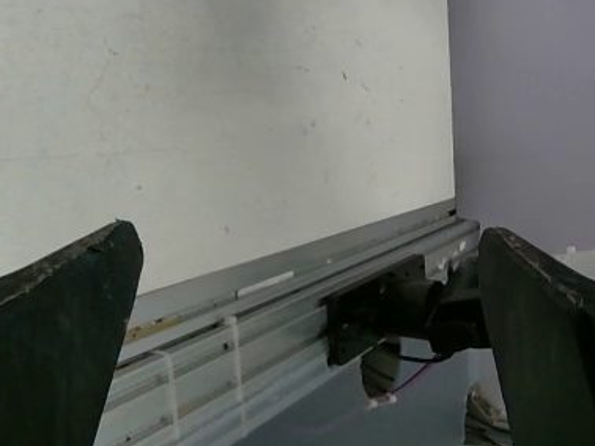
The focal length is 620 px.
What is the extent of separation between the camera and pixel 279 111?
0.515 m

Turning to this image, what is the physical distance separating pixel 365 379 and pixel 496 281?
21.64 inches

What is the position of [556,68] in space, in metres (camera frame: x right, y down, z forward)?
(0.343, -0.204, 0.786)

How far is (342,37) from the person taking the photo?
1.927 ft

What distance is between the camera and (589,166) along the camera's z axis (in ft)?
2.589

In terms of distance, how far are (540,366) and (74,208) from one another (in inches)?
12.42

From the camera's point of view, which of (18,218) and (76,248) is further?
(18,218)

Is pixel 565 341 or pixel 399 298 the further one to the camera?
pixel 399 298

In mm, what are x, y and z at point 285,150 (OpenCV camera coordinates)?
(-10, -62, 527)

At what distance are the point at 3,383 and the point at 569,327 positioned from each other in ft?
0.274

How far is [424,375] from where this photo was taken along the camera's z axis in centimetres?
78.5

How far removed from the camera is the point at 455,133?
34.66 inches

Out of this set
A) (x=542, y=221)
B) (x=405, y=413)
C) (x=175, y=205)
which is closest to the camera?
(x=175, y=205)

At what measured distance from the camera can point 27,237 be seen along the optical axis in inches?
13.61

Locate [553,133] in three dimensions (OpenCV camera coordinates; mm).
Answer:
(344, -120, 805)

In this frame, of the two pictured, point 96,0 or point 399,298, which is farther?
point 399,298

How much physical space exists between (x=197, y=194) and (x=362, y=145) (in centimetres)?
23.7

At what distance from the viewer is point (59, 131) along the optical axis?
13.97 inches

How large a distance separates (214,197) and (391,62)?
1.012 ft

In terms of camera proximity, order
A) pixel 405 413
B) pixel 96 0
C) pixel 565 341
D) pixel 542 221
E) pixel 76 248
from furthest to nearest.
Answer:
1. pixel 542 221
2. pixel 405 413
3. pixel 96 0
4. pixel 76 248
5. pixel 565 341

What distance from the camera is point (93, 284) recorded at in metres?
0.127

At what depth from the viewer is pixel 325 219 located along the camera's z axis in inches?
22.90

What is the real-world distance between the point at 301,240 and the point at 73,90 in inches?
9.93
